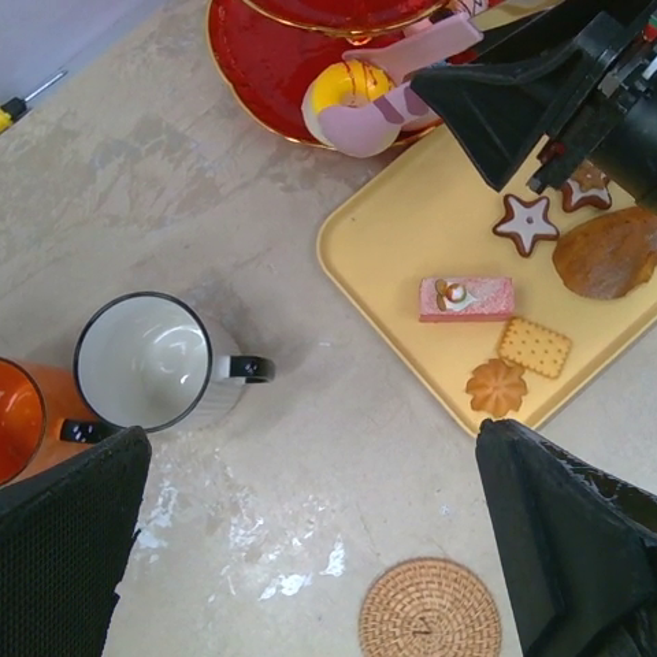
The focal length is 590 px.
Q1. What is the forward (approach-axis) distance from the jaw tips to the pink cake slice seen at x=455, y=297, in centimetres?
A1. 21.2

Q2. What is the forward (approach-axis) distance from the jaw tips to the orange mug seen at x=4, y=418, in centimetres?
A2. 17.3

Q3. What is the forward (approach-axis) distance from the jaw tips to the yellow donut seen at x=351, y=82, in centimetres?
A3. 28.9

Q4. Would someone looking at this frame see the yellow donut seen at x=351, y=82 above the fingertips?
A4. Yes

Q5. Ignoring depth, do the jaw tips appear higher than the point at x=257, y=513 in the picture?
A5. Yes

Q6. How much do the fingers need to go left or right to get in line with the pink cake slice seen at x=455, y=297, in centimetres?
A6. right: 7.8

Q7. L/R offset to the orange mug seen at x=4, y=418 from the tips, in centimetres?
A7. left: 26.0

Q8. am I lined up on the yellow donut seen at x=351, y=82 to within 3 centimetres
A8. No

